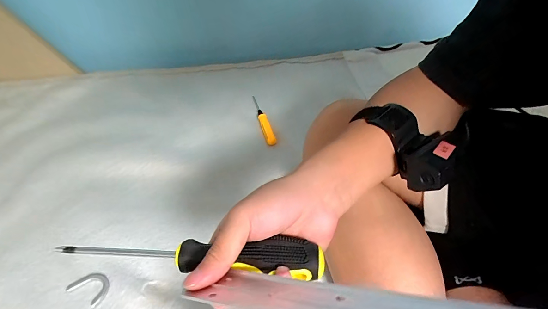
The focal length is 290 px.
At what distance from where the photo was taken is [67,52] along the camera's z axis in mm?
591

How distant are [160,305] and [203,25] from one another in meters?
0.397

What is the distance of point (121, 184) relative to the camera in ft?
1.444

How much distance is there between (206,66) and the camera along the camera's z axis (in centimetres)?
61.2

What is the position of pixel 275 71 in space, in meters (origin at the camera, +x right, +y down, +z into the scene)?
(0.003, -0.176, 0.611)

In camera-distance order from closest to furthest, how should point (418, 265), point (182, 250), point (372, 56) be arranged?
point (182, 250) → point (418, 265) → point (372, 56)

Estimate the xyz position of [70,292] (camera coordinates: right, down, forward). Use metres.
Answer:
(-0.240, 0.161, 0.337)

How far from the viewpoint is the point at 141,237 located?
0.392 metres

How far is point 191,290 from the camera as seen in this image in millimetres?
183

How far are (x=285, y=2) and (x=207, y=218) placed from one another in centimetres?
36.4

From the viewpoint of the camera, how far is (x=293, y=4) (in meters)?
0.484

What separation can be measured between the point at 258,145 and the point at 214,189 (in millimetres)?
112

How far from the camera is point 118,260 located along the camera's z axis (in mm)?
364

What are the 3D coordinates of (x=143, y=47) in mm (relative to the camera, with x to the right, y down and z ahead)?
(-246, -200, 539)

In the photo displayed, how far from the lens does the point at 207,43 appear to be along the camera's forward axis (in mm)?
529

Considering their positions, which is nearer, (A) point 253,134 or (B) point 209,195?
(B) point 209,195

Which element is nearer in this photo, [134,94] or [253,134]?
[253,134]

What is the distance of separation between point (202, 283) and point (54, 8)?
52.5 cm

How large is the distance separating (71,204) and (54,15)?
1.061 ft

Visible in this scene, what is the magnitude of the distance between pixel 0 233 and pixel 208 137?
31.6cm

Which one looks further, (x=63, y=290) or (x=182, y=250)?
(x=63, y=290)

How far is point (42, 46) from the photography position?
0.556 meters

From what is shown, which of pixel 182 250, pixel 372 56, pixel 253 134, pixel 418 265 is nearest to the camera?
pixel 182 250
